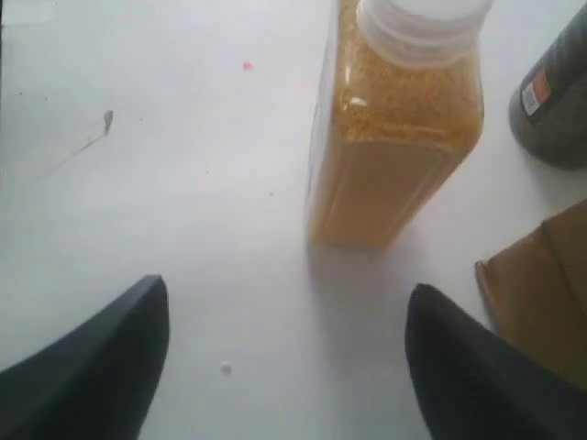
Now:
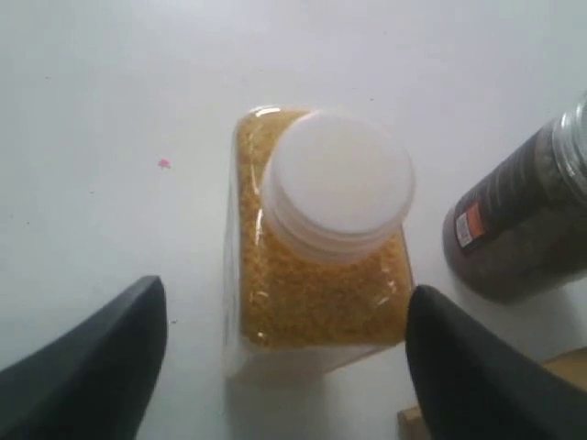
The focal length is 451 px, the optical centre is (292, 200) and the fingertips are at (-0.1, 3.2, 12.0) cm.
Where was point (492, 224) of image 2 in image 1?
[559, 81]
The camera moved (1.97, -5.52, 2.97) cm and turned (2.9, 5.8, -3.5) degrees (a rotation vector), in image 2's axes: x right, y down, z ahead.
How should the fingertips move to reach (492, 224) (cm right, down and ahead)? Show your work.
Match in image 1: (559, 81)
Lens distortion: small
With the camera's turn undone = (559, 81) rotated by (-2.9, -5.8, 3.5) degrees = (504, 125)
Shift in y = 125 - 224 = -99 px
Pixels from centre = 125 - 200 = -75 px
Depth = (focal length · move down - pixels from centre · move ahead) / shift = (451 · (-5.52) - (-75) · 2.97) / (-99) = (-2489.52 - (-222.75)) / (-99) = -2266.77 / (-99) = 22.9 cm
Right of the camera = (x - centre x) · depth / focal length = (492 - 292) · 22.9 / 451 = 10.2 cm
Down from the camera = (y - centre y) · depth / focal length = (224 - 200) · 22.9 / 451 = 1.2 cm
Offset = (right, down, depth) - fingertips = (10.2, 1.2, 22.9) - (-0.1, 3.2, 12.0) = (10.3, -2.0, 10.9) cm
Between the fingers? no
